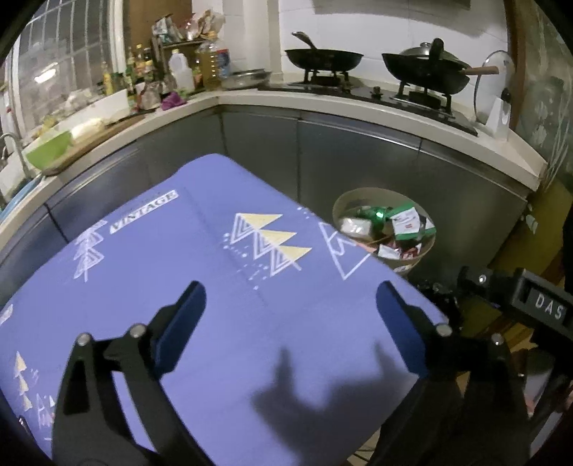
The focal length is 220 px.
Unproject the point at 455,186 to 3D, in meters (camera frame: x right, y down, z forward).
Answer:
(0.444, -0.109, 0.465)

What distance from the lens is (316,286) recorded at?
271 millimetres

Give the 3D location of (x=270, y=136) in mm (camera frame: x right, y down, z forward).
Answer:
(-68, -323, 739)

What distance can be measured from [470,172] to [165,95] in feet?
4.034

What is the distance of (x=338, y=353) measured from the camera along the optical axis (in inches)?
8.23

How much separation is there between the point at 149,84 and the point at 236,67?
1.633 feet

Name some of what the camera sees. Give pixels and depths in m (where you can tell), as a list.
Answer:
- stove (372, 86)
- green bowl (48, 149)
- purple-blue tablecloth (232, 317): 0.241 m
- beige round trash bin (412, 264): 0.346 m

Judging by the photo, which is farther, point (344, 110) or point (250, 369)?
point (344, 110)

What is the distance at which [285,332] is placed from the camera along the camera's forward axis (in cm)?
22.9

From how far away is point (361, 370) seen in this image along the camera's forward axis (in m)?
0.194

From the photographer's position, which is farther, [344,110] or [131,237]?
[344,110]

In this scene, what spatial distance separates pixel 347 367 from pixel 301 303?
95mm

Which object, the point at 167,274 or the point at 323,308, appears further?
the point at 167,274

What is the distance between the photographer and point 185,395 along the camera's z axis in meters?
0.167

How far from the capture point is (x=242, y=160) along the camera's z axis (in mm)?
894

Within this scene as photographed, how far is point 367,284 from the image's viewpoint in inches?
10.54

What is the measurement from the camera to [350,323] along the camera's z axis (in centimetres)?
23.4

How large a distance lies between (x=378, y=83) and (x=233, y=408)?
1.185 m
